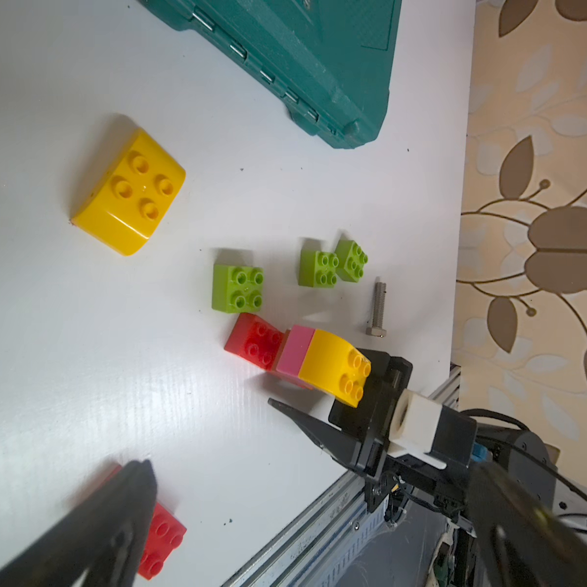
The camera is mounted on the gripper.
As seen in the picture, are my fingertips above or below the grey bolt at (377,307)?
Below.
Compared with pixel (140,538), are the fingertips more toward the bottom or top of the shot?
Top.
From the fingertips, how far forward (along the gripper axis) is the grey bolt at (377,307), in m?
0.297m.
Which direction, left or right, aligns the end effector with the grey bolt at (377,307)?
Right.
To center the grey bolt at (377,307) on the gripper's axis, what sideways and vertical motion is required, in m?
Right 0.081m, down 0.112m.
